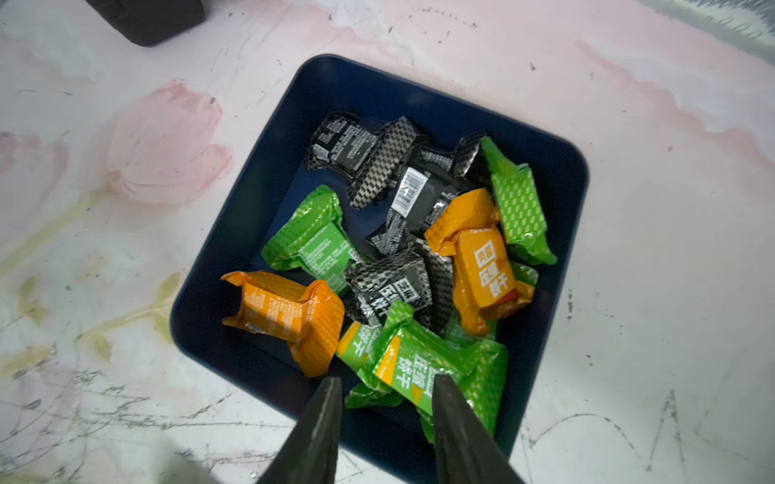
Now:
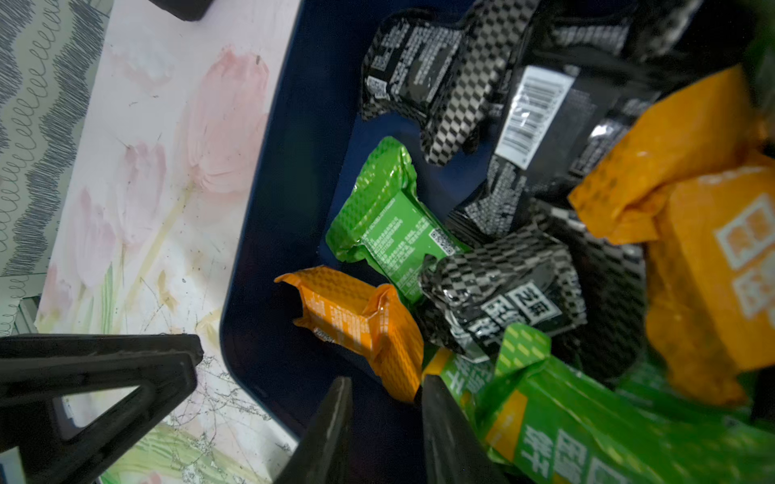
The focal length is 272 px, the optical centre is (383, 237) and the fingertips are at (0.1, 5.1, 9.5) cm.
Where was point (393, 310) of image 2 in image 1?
[319, 302]
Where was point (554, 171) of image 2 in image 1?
[418, 220]
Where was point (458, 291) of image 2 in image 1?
[367, 282]
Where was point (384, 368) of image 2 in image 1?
[305, 351]
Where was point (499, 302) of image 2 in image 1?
[389, 288]
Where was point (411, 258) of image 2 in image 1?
[335, 267]
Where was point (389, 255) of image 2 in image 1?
[319, 264]
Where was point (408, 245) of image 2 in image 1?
[333, 257]
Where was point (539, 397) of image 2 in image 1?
[406, 337]
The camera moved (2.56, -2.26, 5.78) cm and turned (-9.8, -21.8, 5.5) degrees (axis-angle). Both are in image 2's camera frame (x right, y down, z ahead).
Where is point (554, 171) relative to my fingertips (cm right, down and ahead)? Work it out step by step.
Same point in image 1: (418, 220)
Lens distortion: small
Corrected for the turn = (418, 220) rotated by (9.8, 21.8, -5.5) degrees = (533, 157)
Parallax in x = 533 - 554 = -21 px
Pixels from centre = 533 - 383 = 150 px
Depth = (focal length * move right - pixels from centre * move ahead) / parallax = (272 * 2.56 - 150 * 5.78) / (-21) = (696.32 - 867) / (-21) = -170.68 / (-21) = 8.1 cm
Right of the camera = (x - centre x) * depth / focal length = (554 - 383) * 8.1 / 272 = 5.1 cm
Down from the camera = (y - centre y) * depth / focal length = (171 - 237) * 8.1 / 272 = -2.0 cm
From the fingertips = (right, down, depth) - fingertips = (5.1, -2.0, 8.1) - (0.1, 5.1, 9.5) = (5.0, -7.1, -1.4) cm
Between the fingers? no
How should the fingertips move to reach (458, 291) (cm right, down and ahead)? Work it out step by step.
Same point in image 1: (367, 282)
Lens distortion: small
Corrected for the turn = (367, 282) rotated by (9.8, 21.8, -5.5) degrees = (476, 232)
Parallax in y = 232 - 291 = -59 px
Pixels from centre = 232 - 237 = -5 px
Depth = (focal length * move down - pixels from centre * move ahead) / parallax = (272 * (-2.26) - (-5) * 5.78) / (-59) = (-614.72 - (-28.9)) / (-59) = -585.82 / (-59) = 9.9 cm
Right of the camera: about 2.8 cm
Down from the camera: about 1.8 cm
From the fingertips = (right, down, depth) - fingertips = (2.8, 1.8, 9.9) - (0.1, 5.1, 9.5) = (2.7, -3.3, 0.4) cm
Between the fingers? no
